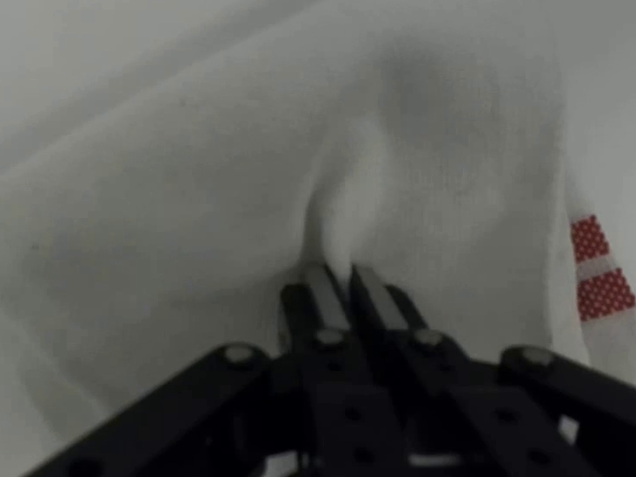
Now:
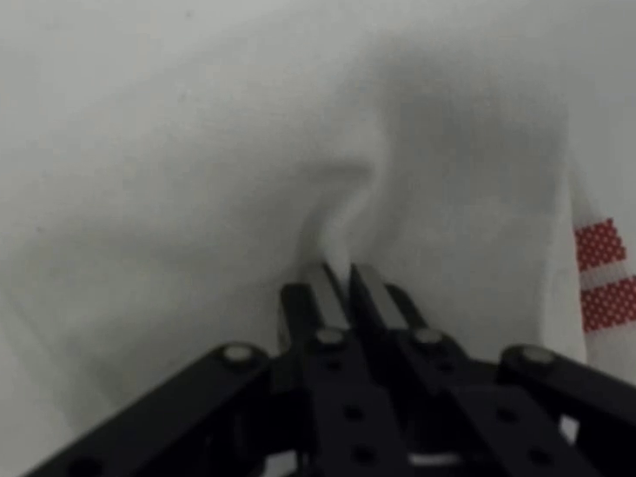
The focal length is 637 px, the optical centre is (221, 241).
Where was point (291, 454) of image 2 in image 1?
on the gripper
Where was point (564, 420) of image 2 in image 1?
on the gripper
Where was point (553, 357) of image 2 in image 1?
on the gripper
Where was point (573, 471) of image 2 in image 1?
on the gripper
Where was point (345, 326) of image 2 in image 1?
on the gripper
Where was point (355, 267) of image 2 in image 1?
moved
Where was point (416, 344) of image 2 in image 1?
on the gripper
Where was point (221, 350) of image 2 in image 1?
on the gripper
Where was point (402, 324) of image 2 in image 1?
on the gripper
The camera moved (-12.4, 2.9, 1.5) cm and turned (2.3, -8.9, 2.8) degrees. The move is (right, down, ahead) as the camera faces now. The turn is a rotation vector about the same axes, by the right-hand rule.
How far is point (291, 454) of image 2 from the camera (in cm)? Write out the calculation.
Same point in image 1: it moves with the camera, so can't triangulate
Estimated depth ≈ 12.6 cm
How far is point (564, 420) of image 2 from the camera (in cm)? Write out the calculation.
Same point in image 1: it moves with the camera, so can't triangulate
Estimated depth ≈ 11.6 cm
